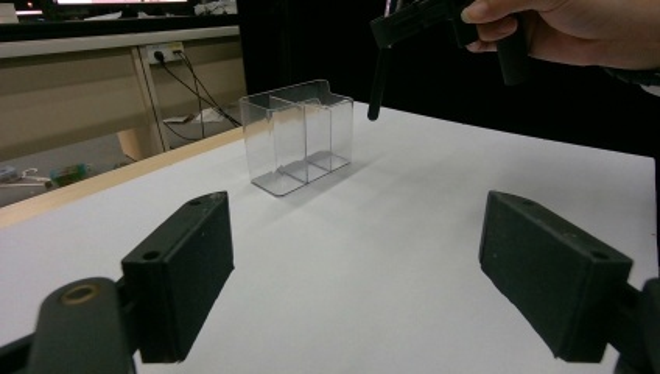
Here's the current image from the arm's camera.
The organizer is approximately 133 millimetres in width.
